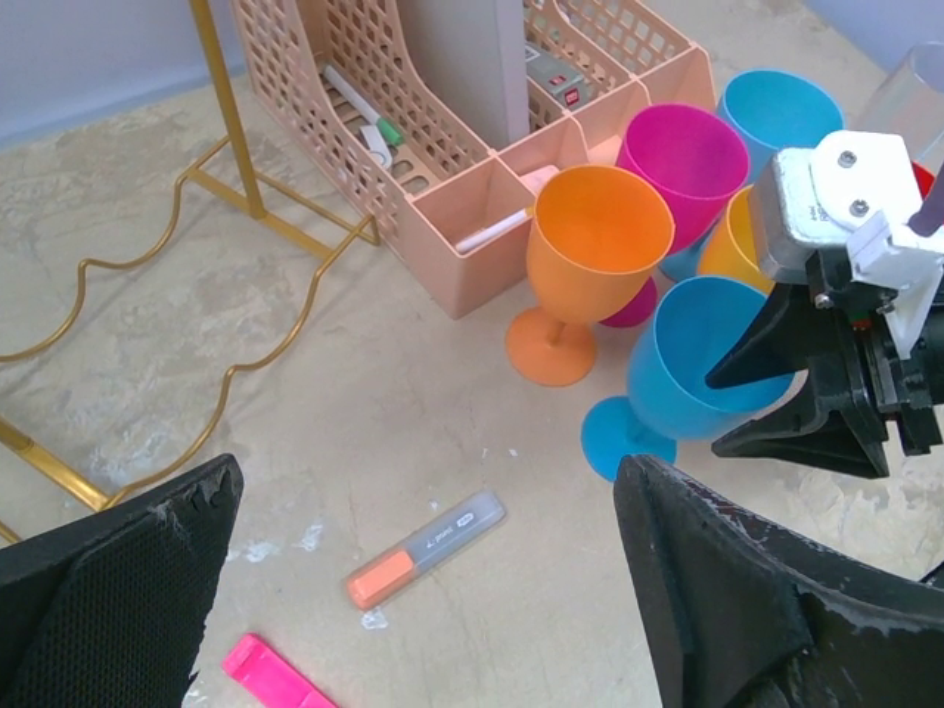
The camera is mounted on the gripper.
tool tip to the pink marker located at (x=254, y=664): 31.8 cm.
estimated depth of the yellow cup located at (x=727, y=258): 38.5 cm.
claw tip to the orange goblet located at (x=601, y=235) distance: 32.2 cm.
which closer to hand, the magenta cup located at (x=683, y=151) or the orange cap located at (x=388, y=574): The orange cap.
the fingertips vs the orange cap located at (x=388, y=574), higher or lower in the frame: Higher.
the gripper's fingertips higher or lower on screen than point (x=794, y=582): Higher.
